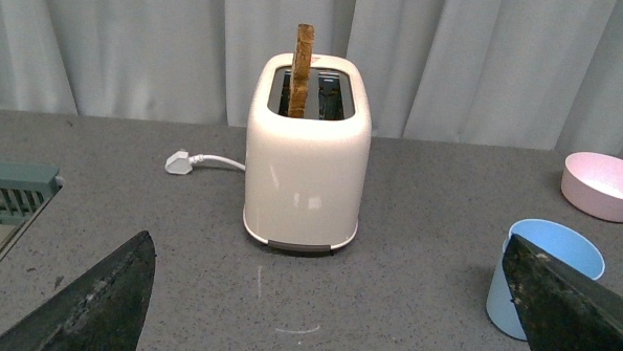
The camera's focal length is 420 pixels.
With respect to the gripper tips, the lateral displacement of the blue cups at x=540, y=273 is 4 cm to the right.
